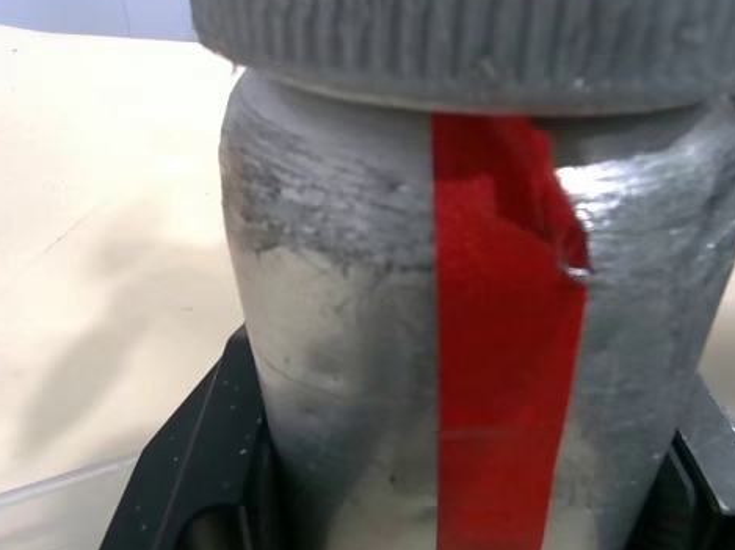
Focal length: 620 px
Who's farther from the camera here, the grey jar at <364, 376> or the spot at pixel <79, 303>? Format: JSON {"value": "spot at pixel <79, 303>"}
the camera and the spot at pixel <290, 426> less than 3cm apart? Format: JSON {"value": false}
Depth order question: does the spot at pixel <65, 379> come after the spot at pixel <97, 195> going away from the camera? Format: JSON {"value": false}
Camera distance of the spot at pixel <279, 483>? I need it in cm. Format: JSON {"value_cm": 6.7}
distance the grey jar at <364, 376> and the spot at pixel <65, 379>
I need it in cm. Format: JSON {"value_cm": 24.6}
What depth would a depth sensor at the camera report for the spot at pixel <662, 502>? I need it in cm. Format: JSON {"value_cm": 6.1}
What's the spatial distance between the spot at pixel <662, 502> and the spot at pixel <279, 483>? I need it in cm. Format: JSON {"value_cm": 4.0}
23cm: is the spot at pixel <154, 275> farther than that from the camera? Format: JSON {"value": true}
